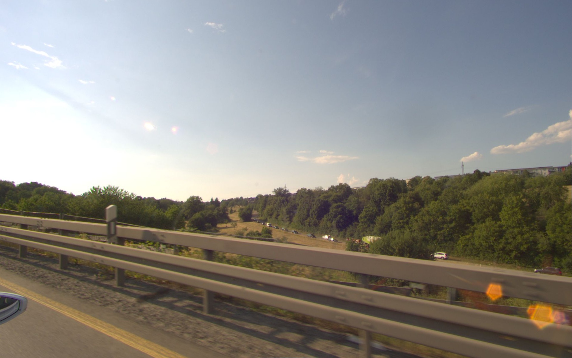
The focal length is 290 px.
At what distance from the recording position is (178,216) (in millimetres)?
56730

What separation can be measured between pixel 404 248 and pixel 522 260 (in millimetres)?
48667

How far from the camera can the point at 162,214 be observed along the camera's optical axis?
54.6 meters

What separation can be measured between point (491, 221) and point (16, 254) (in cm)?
8960

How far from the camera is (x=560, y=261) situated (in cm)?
6373

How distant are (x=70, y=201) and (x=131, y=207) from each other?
354 inches

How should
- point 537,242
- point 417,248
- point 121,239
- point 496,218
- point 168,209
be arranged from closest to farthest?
point 121,239 → point 417,248 → point 168,209 → point 537,242 → point 496,218

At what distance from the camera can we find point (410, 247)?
4124 centimetres

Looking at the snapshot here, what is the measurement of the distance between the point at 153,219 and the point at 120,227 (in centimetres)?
5804

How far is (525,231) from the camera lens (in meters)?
70.1

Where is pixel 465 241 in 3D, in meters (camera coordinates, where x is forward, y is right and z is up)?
(79.07, 48.52, -14.88)

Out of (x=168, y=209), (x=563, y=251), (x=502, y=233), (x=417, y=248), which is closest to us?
(x=417, y=248)

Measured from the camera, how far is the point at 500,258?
72721mm

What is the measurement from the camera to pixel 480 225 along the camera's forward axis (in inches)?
3149

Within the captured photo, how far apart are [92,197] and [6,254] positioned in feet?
169

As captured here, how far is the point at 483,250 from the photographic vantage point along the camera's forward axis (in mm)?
75126

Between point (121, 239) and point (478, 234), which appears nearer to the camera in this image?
point (121, 239)

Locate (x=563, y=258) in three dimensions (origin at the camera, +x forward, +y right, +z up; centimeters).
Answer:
(6533, 6193, -1579)

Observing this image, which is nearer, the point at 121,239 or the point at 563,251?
the point at 121,239

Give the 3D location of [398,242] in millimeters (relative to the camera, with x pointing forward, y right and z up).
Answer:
(42083, 16130, -8095)

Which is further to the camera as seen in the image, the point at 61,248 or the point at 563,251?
the point at 563,251

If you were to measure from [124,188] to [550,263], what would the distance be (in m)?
93.0

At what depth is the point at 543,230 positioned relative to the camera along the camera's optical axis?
76.0 meters
